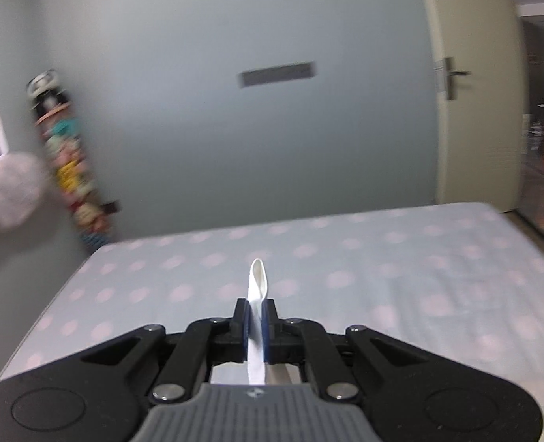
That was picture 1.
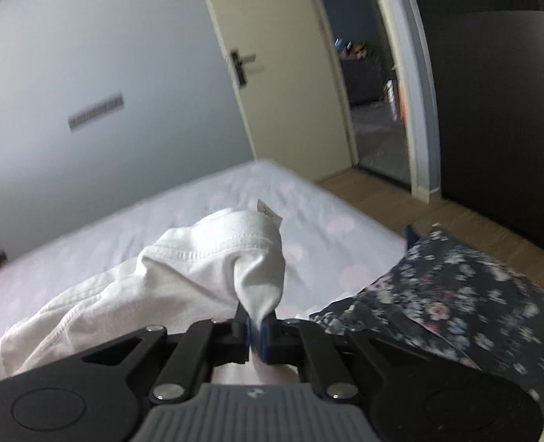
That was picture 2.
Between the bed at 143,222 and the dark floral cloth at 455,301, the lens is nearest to the dark floral cloth.
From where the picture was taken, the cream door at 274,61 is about 1.7 meters away.
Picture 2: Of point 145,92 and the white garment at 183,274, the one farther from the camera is point 145,92.
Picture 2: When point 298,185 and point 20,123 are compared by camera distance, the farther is point 20,123.
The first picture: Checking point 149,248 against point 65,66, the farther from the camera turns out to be point 65,66.
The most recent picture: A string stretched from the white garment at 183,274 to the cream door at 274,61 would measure 1.9 meters.
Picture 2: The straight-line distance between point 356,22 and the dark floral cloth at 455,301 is 3.7 meters.
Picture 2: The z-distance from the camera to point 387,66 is 3.0 meters.
